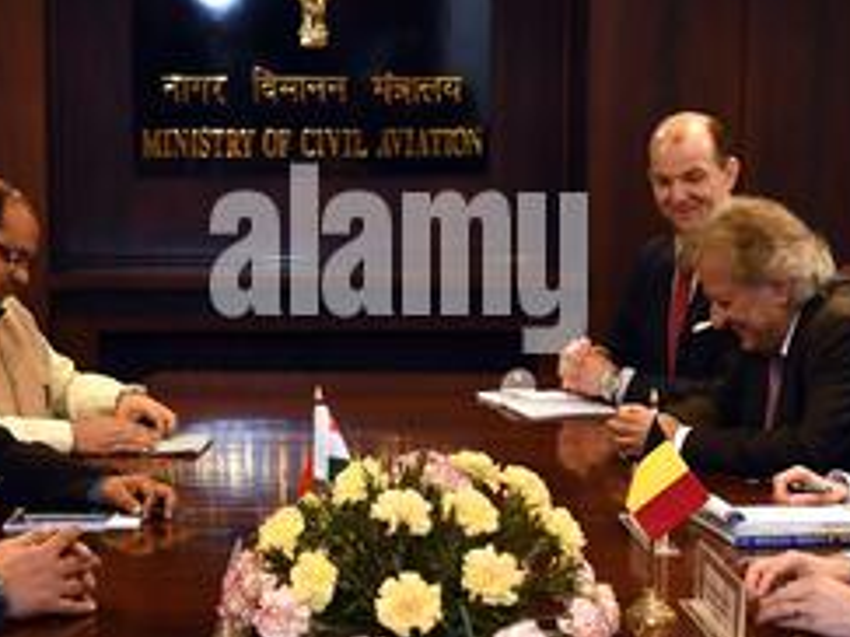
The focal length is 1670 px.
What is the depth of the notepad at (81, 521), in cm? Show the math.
Endpoints: (3, 522), (143, 522)
Actual size ~ 24.6 cm
Size in pixels = 143 - 3 = 140 px
Distance = focal length * actual size / size in pixels = 1670 * 24.6 / 140 = 293.4 cm
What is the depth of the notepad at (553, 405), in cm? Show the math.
Endpoints: (481, 405), (612, 406)
Actual size ~ 33.9 cm
Size in pixels = sqrt((612 - 481)**2 + (406 - 405)**2) = 131 px
Distance = focal length * actual size / size in pixels = 1670 * 33.9 / 131 = 432.2 cm
